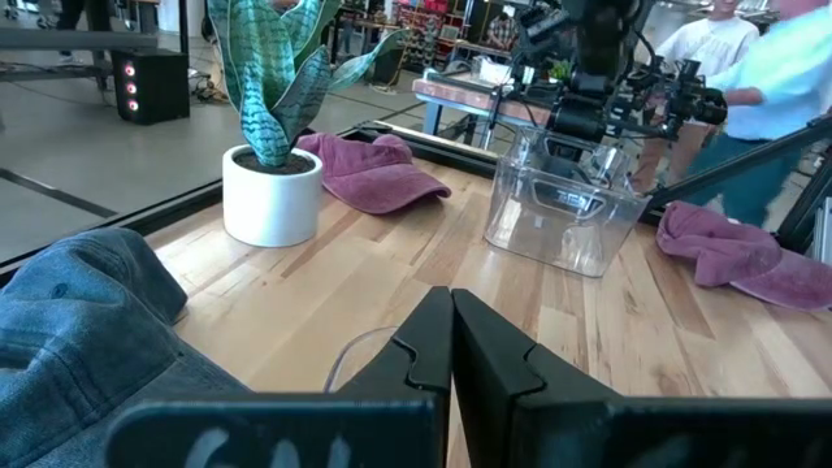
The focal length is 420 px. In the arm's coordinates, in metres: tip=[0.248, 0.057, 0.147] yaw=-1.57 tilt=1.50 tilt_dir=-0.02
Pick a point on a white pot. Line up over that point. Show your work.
White pot: at (269, 202)
Spot straight below the gripper: below the image
Gap right in the image ≈ -0.136 m
Gap up in the image ≈ 0.283 m
Image right, in the arm's axes = (cos(yaw), sin(yaw)) = (cos(-1.57), sin(-1.57)) = (0.001, -1.000)
Image up, in the arm's axes = (-sin(yaw), cos(yaw)) = (1.000, 0.001)
Move = gap right × image right + gap up × image up = -0.136 × (0.001, -1.000) + 0.283 × (1.000, 0.001) = (0.283, 0.136) m
Goal = tip + move = (0.248, 0.057) + (0.283, 0.136) = (0.531, 0.193) m
Length of the move = √(0.283² + 0.136²) = 0.314 m
Lined up already (within 0.02 m)? 0.314 ≥ 0.02, so no
